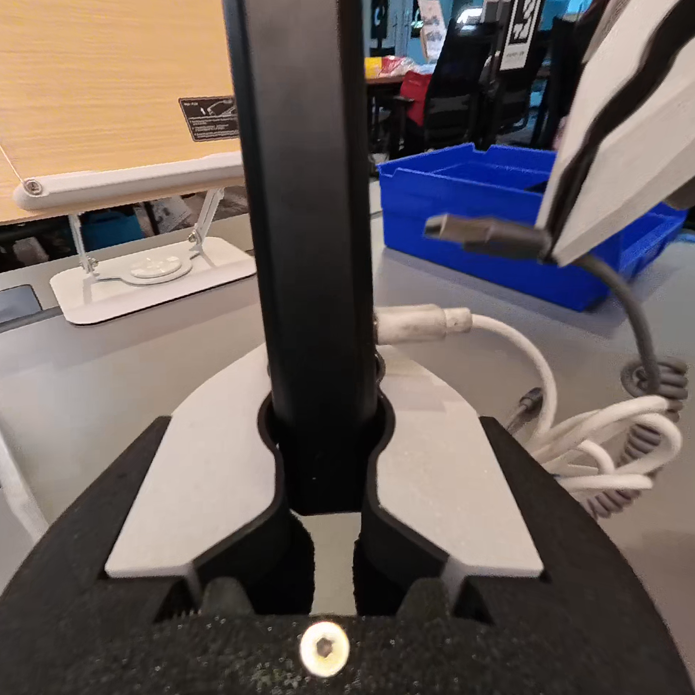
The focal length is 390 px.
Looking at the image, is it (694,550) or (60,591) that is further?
(694,550)

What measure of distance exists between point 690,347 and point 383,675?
0.427 metres

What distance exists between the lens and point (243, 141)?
7.3 cm

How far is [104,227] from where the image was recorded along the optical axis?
78.13 inches

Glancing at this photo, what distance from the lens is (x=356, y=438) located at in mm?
89

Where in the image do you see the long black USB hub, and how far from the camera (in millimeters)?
[300, 164], 73 millimeters

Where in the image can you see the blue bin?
[470, 209]

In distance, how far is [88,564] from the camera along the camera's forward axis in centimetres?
5.8

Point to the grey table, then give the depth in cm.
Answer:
(119,366), 33.5 cm

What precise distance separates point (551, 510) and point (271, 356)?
6.1cm

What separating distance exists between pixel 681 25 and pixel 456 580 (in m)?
0.153

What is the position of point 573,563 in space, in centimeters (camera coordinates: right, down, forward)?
(3.6, 3.5, 6.1)

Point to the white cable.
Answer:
[532, 351]

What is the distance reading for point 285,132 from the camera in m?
0.072

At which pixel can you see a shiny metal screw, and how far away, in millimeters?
[323, 648], 49 millimeters

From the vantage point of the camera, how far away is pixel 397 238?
53.6 cm

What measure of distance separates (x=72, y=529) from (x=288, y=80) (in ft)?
0.280

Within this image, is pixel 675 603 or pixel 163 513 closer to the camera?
pixel 163 513

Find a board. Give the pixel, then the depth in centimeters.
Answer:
(42, 62), 32.7 centimeters

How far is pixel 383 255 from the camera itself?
0.536 meters

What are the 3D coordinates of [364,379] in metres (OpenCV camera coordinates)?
(0.003, 0.007, 0.085)

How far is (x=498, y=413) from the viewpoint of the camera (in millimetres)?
286
